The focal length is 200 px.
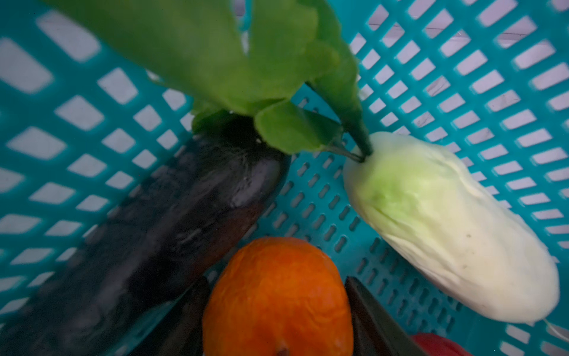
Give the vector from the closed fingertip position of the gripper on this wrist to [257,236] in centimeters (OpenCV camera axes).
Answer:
(-1.1, -1.9, 1.6)

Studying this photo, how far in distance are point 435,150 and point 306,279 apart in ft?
0.237

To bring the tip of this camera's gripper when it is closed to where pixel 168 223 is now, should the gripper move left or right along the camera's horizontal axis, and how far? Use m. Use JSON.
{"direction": "left", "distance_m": 0.038}

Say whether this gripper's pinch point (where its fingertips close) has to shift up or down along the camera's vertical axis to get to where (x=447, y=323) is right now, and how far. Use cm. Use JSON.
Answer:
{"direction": "down", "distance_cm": 3.9}

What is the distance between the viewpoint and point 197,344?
78 mm

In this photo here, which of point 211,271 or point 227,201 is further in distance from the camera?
point 211,271

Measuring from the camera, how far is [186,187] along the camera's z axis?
0.234ft

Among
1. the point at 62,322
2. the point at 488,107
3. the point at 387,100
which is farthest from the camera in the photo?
the point at 387,100

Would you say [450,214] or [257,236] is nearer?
[450,214]

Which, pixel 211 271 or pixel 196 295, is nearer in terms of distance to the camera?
pixel 196 295

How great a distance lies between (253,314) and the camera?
6.7cm

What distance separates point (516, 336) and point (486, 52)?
0.151m

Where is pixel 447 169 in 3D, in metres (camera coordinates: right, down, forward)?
(0.068, -0.002, 0.080)

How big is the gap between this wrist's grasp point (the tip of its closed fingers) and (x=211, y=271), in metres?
0.035

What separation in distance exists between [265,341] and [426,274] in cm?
9.4

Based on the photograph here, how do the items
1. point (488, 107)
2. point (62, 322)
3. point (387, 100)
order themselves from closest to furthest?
point (62, 322), point (488, 107), point (387, 100)

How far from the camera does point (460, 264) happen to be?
0.288ft

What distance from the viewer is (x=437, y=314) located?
129mm

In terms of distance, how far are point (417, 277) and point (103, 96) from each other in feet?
0.569

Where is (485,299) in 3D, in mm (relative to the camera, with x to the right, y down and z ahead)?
(98, 55, 94)

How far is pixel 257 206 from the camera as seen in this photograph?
0.265ft

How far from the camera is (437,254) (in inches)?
3.48

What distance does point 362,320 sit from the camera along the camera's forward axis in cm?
7.5

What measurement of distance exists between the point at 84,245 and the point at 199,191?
1.71 inches

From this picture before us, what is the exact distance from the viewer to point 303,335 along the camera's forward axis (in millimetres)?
65

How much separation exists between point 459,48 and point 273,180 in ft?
0.311

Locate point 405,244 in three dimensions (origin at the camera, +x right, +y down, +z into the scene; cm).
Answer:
(5.8, 3.0, 9.2)
